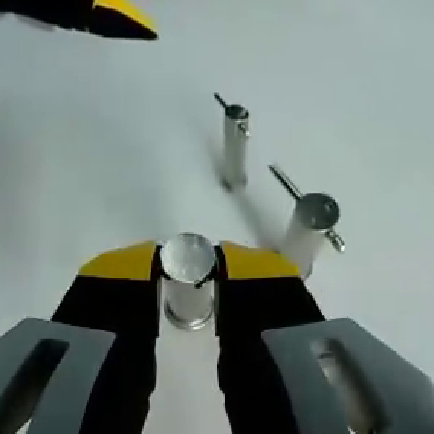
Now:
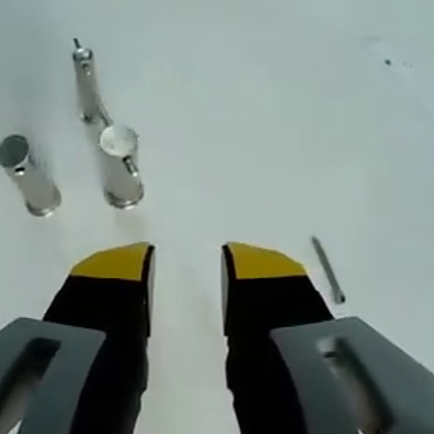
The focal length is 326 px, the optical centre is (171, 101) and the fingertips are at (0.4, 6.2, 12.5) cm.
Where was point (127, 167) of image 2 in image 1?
[331, 241]
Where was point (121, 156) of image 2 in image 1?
[323, 231]
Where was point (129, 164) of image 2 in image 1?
[332, 238]
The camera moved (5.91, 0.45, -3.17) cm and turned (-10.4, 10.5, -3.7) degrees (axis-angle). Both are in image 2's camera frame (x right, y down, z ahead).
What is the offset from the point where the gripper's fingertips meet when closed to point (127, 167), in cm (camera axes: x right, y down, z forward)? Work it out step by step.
Same point in image 1: (331, 241)
Lens distortion: too large to triangulate
Estimated depth ≈ 15.6 cm
Right of the camera = (x - centre x) · depth / focal length = (127 - 171) · 15.6 / 326 = -2.1 cm
Down from the camera = (y - centre y) · depth / focal length = (167 - 101) · 15.6 / 326 = 3.2 cm
From the fingertips = (right, down, depth) - fingertips = (-2.1, 3.2, 15.6) - (0.4, 6.2, 12.5) = (-2.5, -3.0, 3.1) cm
Between the fingers? no
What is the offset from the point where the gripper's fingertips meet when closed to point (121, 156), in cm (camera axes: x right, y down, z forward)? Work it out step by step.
Same point in image 1: (323, 231)
Lens distortion: too large to triangulate
Estimated depth ≈ 15.4 cm
Right of the camera = (x - centre x) · depth / focal length = (121 - 171) · 15.4 / 326 = -2.4 cm
Down from the camera = (y - centre y) · depth / focal length = (156 - 101) · 15.4 / 326 = 2.6 cm
From the fingertips = (right, down, depth) - fingertips = (-2.4, 2.6, 15.4) - (0.4, 6.2, 12.5) = (-2.8, -3.6, 2.9) cm
Between the fingers? no
